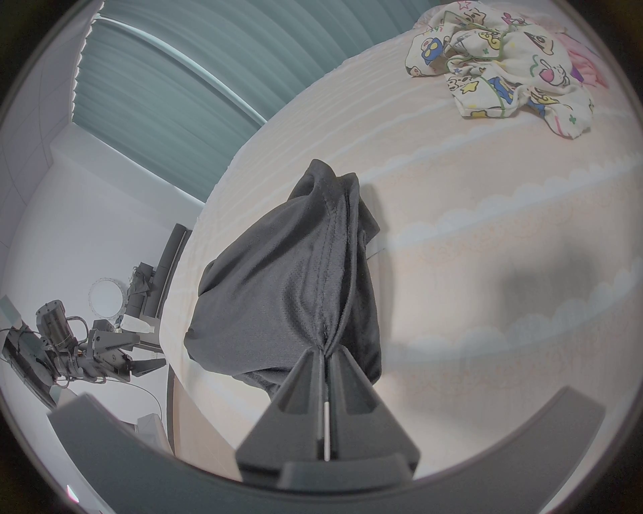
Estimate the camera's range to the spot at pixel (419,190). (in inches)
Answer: Around 4.7 in
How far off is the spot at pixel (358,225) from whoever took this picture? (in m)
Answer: Around 0.125 m
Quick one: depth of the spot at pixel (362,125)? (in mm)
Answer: Around 206 mm
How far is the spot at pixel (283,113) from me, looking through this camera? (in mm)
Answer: Around 730 mm
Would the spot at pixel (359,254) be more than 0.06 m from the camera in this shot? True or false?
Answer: True
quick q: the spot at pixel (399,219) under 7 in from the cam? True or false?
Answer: True
